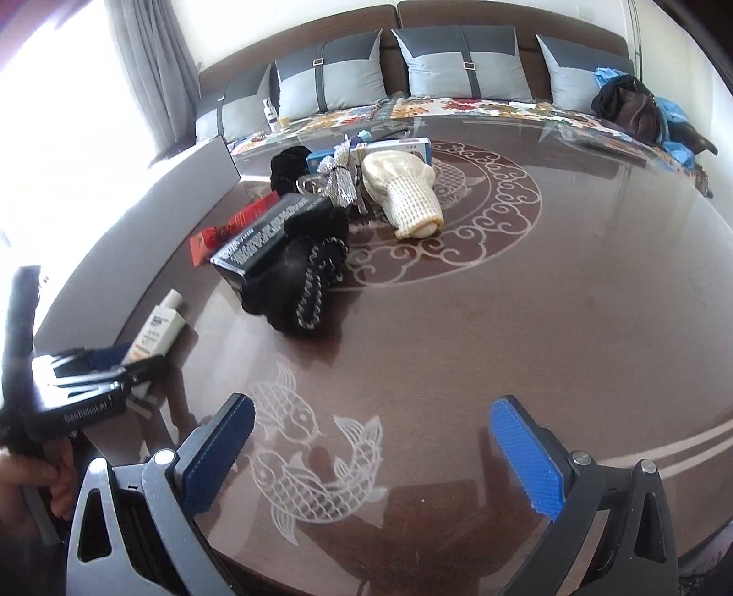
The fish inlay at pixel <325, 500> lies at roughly 115mm from the camera.
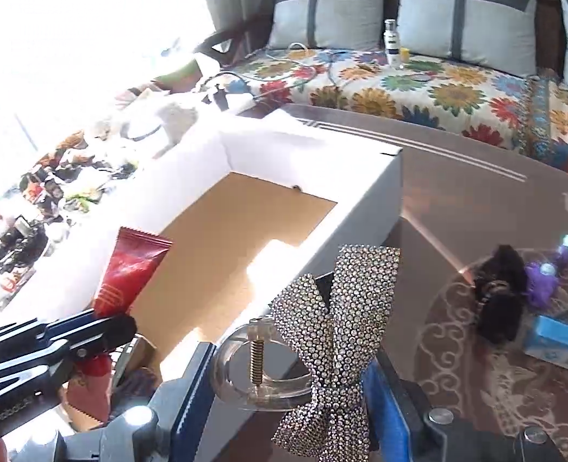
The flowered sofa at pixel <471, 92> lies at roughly 784mm from the camera.
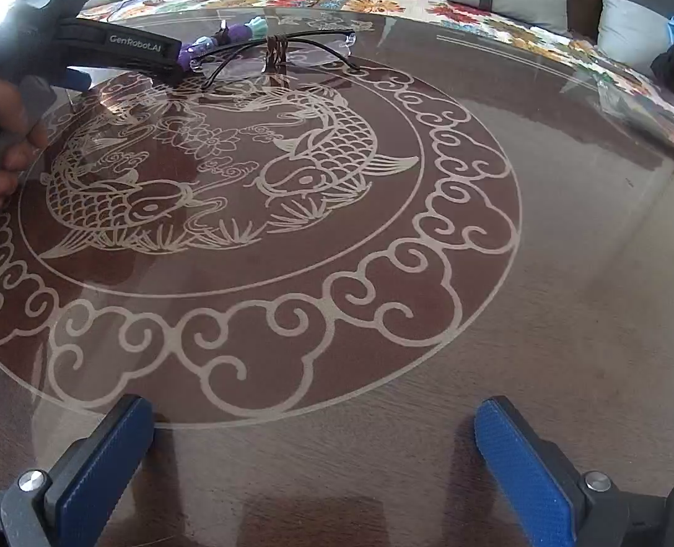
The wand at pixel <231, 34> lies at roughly 284mm from the camera.
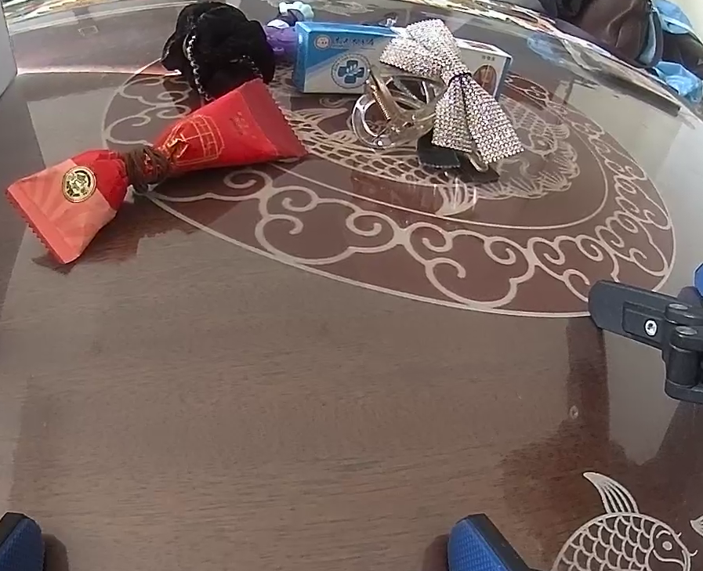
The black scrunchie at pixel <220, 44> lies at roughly 232mm from the camera.
